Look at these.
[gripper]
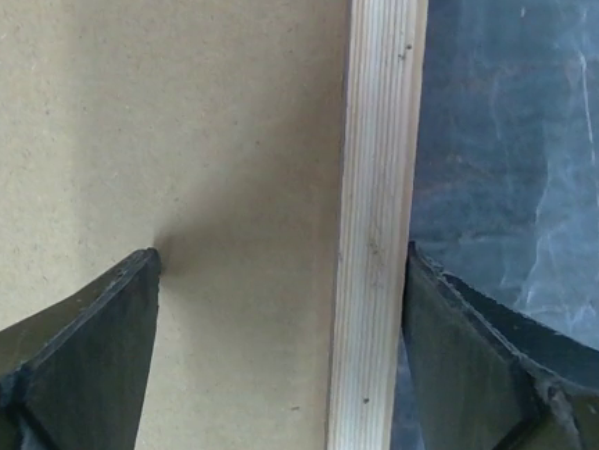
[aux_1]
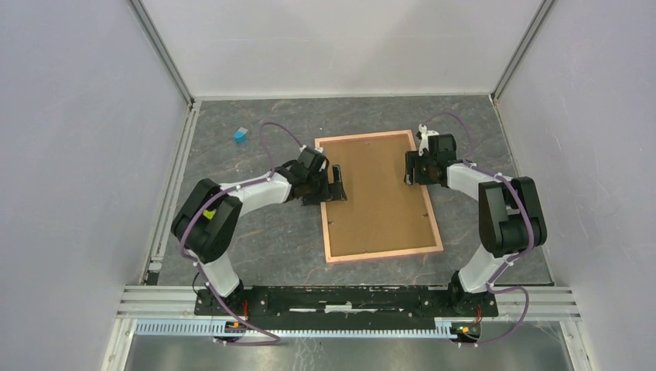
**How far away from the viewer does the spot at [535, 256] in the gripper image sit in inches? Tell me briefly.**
Its depth is about 6.0 inches.

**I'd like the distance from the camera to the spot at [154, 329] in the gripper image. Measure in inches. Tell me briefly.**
Its depth is about 5.5 inches.

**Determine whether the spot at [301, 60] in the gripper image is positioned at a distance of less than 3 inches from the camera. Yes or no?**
No.

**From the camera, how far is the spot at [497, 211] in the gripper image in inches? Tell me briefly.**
It's 5.9 inches away.

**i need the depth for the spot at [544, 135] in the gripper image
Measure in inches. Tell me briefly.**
5.7 inches or so.

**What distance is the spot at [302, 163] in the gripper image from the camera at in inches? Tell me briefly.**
It's roughly 5.8 inches from the lens.

